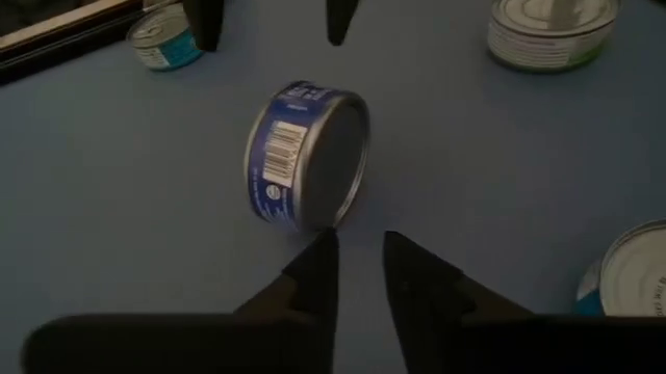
Would the blue-labelled tin at (160, 36) be cut away before the middle if you cropped the photo bit by bit from its left side?
(A) no
(B) yes
Answer: B
What sign is the blue-labelled tin at (160, 36)'s horizontal offset from centre if rightward counts as positive, positive or negative?
(A) negative
(B) positive
Answer: A
